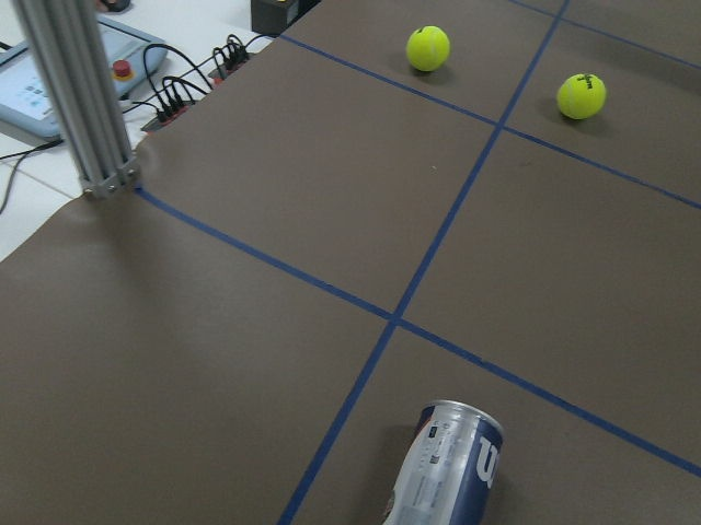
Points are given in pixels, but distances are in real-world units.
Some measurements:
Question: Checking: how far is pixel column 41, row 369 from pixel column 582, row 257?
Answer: Roughly 61.9 centimetres in a straight line.

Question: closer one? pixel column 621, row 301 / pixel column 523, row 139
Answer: That would be pixel column 621, row 301.

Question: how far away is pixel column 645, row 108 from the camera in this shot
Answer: It's about 85.5 centimetres away.

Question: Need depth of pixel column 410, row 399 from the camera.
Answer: I'd say 50.8 centimetres.

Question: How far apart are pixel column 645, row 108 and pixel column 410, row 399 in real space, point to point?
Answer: Best guess: 68.7 centimetres.

